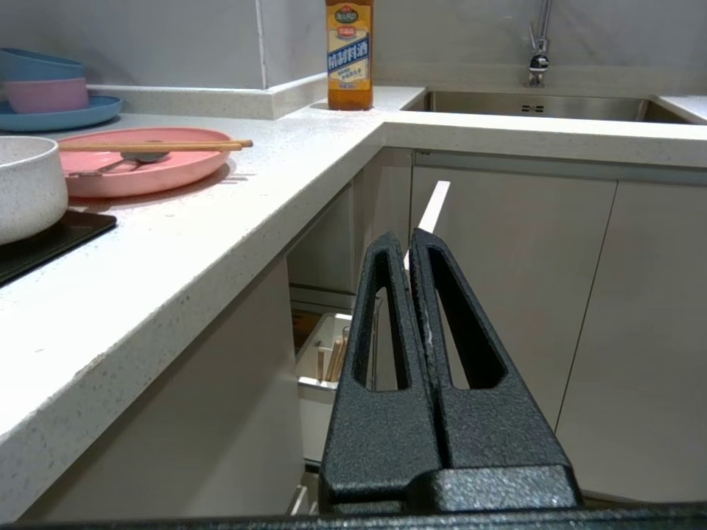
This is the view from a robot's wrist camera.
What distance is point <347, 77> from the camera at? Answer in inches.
31.8 in
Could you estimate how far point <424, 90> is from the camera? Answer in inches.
43.0 in
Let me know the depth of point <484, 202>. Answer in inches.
30.9 in
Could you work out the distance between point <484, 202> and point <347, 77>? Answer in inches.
12.2 in
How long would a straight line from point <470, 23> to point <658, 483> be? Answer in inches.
43.2 in
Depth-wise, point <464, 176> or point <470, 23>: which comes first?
Point <464, 176>
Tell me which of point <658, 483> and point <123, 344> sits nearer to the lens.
Point <123, 344>
